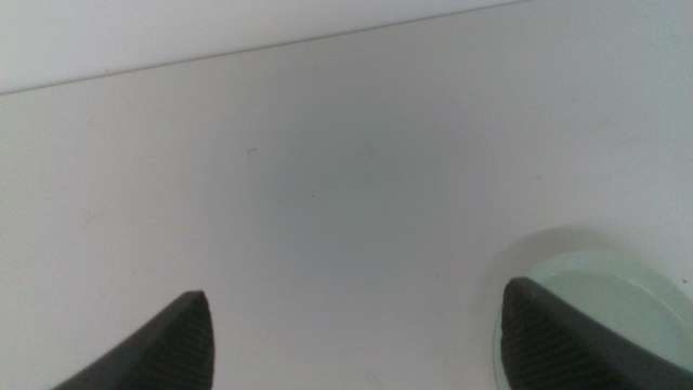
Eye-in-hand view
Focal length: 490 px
For the log: distance between the spot at pixel x=61, y=30 and the spot at pixel x=619, y=218?
[A] 54.4 centimeters
[B] 103.6 centimeters
Answer: [A] 54.4 centimeters
Distance of the spot at pixel x=380, y=21 from the lens?
[A] 53.6 centimeters
[B] 104.3 centimeters
[C] 14.2 centimeters
[D] 27.5 centimeters
Answer: [A] 53.6 centimeters
Work out how far the spot at pixel x=221, y=27 is from the camera's viewpoint.
[A] 48.5 centimeters
[B] 76.4 centimeters
Answer: [A] 48.5 centimeters
